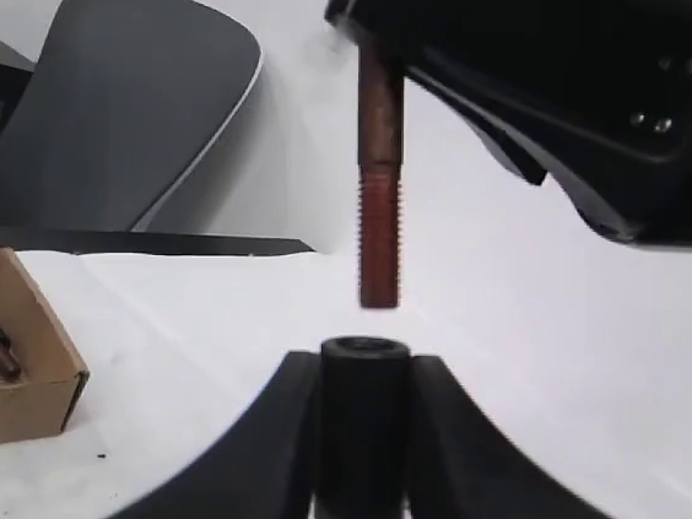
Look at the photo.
How far is the reddish bolt @ column 380, row 205 from where the picture was taken (millimeters)? No need to be exact. Tell me briefly.
It's about 118 mm away.

Could you check if point column 298, row 392 is closer to the camera than 200 mm? (yes/no)
yes

Which of the two, the box @ column 22, row 409 or point column 569, row 475, is further from the camera? Tell me briefly.
point column 569, row 475

From point column 498, row 42, how far is the reddish bolt @ column 380, row 205 (millimeters)? No need to be exact. Tell me briefly.
Close to 36 mm.

Estimate how far the black sleeve @ column 362, row 439 lies from the box @ column 22, row 409 in the physical scene. (in millimeters) No need to be exact. Tell me briefly.
The distance is about 269 mm.

How far back from the lens is point column 498, row 42 (millimeters)? No need to be exact. Tell me briefly.
Close to 107 mm.

Guess how far the black sleeve @ column 362, row 439 is from the lens. (in millimeters) No need to be exact. Tell me briefly.
Its depth is about 107 mm.

Guess how far point column 497, row 517 is from the lens. (in millimeters) No need to be exact. Tell me briefly.
That's 68 mm.

